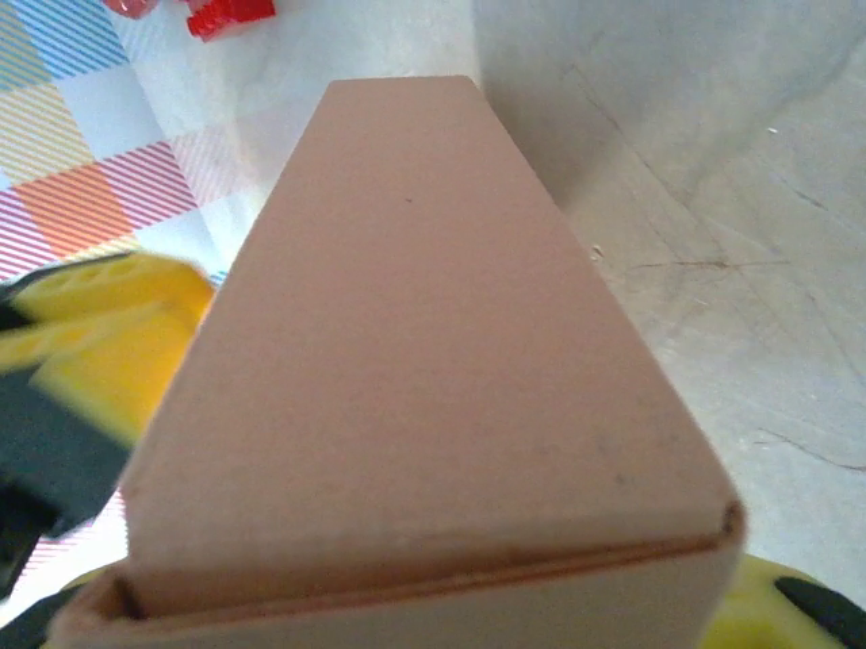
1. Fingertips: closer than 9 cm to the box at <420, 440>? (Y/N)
Y
